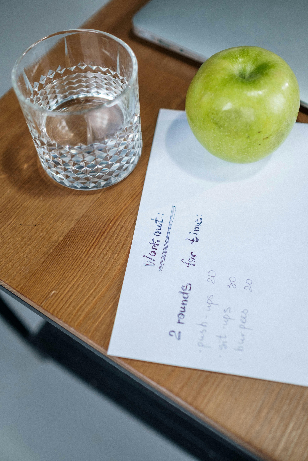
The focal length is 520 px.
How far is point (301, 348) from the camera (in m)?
0.312
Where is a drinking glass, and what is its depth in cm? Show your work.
Pixel: (81, 106)
Edges: (64, 30), (100, 188)
Apparent size = √((100 - 64)² + (188 - 30)²) = 162 px
Real size ≈ 11.4 cm
Depth = focal length × real size / apparent size = 520 × 11.4 / 162 = 36.6 cm
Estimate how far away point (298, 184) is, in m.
0.371
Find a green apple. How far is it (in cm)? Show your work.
Pixel: (243, 103)
Edges: (213, 154), (272, 52)
Apparent size = √((272 - 213)² + (154 - 52)²) = 118 px
Real size ≈ 7.7 cm
Depth = focal length × real size / apparent size = 520 × 7.7 / 118 = 33.9 cm
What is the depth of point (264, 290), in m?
0.329
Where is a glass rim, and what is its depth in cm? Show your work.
Pixel: (84, 110)
Edges: (13, 85), (137, 63)
Apparent size = √((137 - 13)² + (85 - 63)²) = 126 px
Real size ≈ 8.2 cm
Depth = focal length × real size / apparent size = 520 × 8.2 / 126 = 33.8 cm
